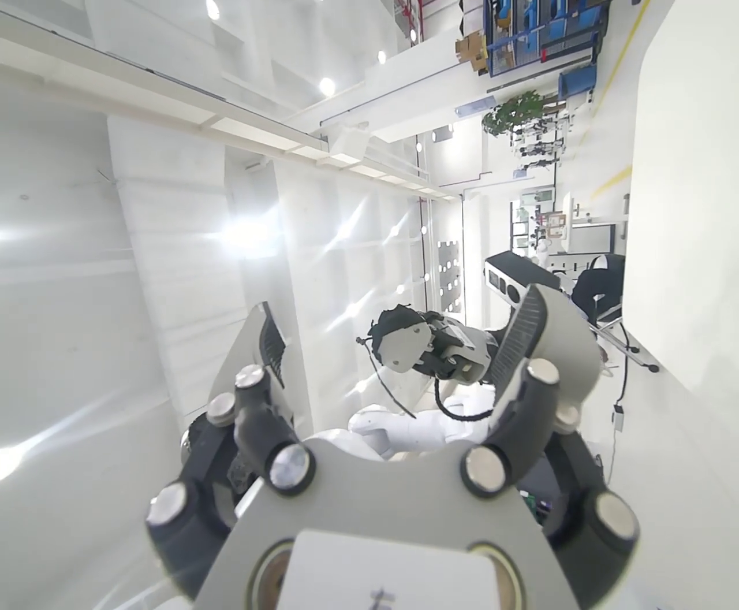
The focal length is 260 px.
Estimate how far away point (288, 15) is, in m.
4.694
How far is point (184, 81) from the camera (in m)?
3.656
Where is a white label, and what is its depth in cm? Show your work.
Pixel: (332, 571)
Edges: (287, 569), (494, 569)
Span in the image = 494 - 287 = 207 px
Actual span ≈ 3.6 cm
Depth = focal length · actual span / span in the image = 260 · 3.6 / 207 = 4.5 cm
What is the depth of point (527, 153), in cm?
620.3
